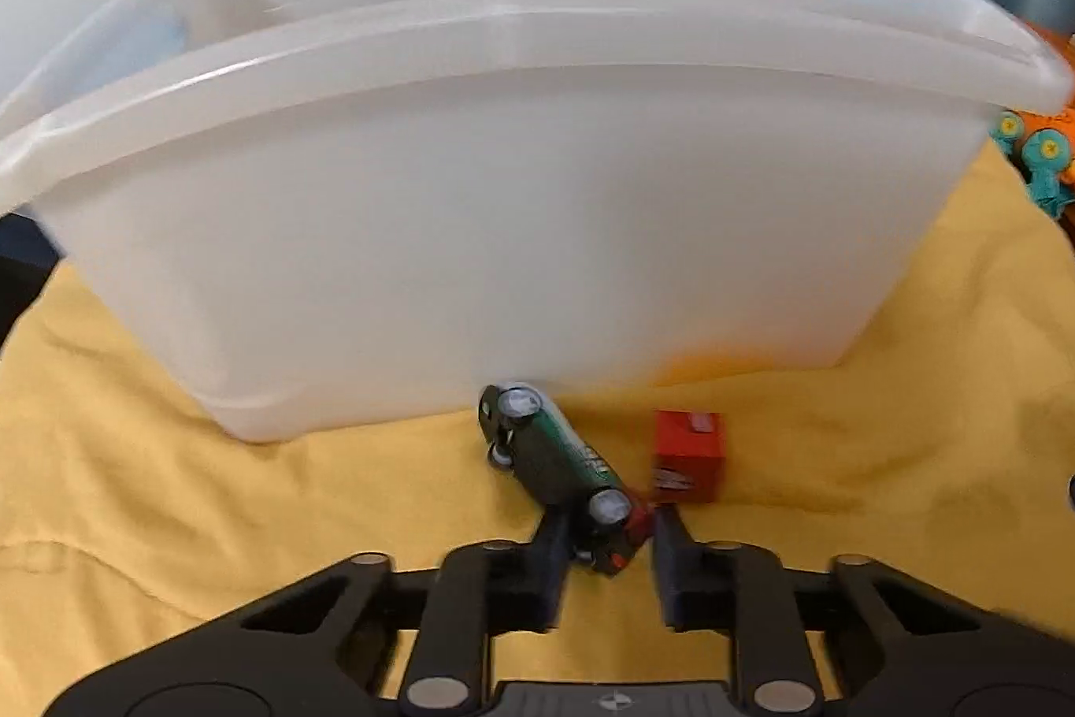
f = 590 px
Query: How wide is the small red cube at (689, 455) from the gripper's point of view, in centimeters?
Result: 2 cm
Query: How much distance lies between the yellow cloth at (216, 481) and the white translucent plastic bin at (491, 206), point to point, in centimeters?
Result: 14 cm
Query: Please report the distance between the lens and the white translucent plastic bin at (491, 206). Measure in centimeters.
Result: 12 cm
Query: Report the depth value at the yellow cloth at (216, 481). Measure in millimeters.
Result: 165 mm
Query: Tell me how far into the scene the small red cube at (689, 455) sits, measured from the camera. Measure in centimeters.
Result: 17 cm
